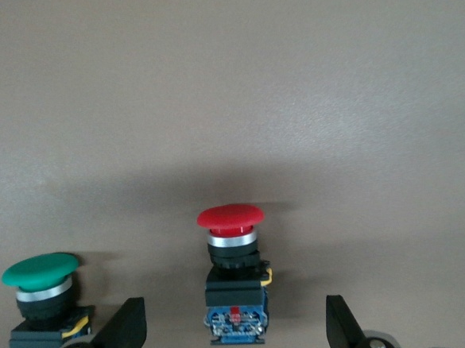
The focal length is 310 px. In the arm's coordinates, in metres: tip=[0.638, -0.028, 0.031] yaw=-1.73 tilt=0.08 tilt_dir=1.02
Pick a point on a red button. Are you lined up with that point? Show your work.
Red button: at (232, 220)
Where the gripper would land: (239, 290)
Offset right in the picture: about -0.004 m
Offset up in the picture: about 0.041 m
Picture right, in the arm's axes = (cos(yaw), sin(yaw)) = (cos(-1.73), sin(-1.73)) = (-0.159, -0.987)
Picture up, in the arm's axes = (-sin(yaw), cos(yaw)) = (0.987, -0.159)
Move = offset right * picture right + offset up * picture up = -0.004 * (-0.159, -0.987) + 0.041 * (0.987, -0.159) = (0.041, -0.003) m
Goal = tip + move = (0.638, -0.028) + (0.041, -0.003) = (0.679, -0.031) m
Length of the move = sqrt(0.041^2 + (-0.003)^2) = 0.041 m
Lined up (within 0.02 m)? 0.041 >= 0.02, so no
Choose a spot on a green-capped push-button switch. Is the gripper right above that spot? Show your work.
Green-capped push-button switch: at (40, 272)
Where the gripper would land: (239, 290)
Offset right in the picture: about -0.123 m
Offset up in the picture: about 0.009 m
Picture right, in the arm's axes = (cos(yaw), sin(yaw)) = (cos(-1.73), sin(-1.73)) = (-0.159, -0.987)
Picture up, in the arm's axes = (-sin(yaw), cos(yaw)) = (0.987, -0.159)
Move = offset right * picture right + offset up * picture up = -0.123 * (-0.159, -0.987) + 0.009 * (0.987, -0.159) = (0.028, 0.120) m
Goal = tip + move = (0.638, -0.028) + (0.028, 0.120) = (0.666, 0.092) m
Length of the move = sqrt(0.028^2 + 0.120^2) = 0.123 m
Lined up (within 0.02 m)? 0.123 >= 0.02, so no
